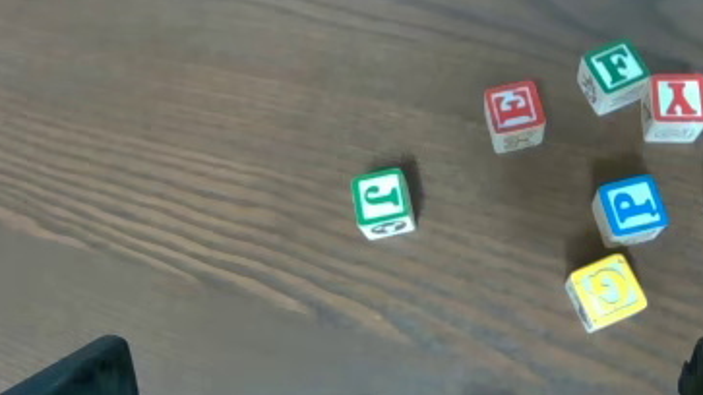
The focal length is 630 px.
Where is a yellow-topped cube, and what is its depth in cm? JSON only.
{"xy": [603, 287], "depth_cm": 32.5}
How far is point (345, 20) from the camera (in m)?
0.445
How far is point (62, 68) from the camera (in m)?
0.465
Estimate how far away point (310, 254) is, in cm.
38.5
